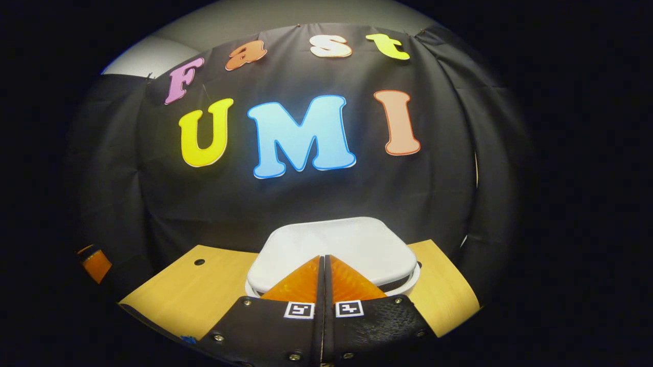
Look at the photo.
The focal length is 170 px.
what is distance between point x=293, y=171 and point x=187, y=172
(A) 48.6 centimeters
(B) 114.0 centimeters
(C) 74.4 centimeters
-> (A)
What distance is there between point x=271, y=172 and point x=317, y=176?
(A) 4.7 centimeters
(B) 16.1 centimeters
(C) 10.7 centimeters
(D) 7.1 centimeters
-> (B)
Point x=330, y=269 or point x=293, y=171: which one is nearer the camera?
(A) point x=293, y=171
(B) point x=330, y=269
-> (B)
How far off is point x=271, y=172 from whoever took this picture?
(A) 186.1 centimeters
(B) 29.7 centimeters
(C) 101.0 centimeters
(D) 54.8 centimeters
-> (D)
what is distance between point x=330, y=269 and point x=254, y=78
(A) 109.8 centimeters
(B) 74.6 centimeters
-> (B)
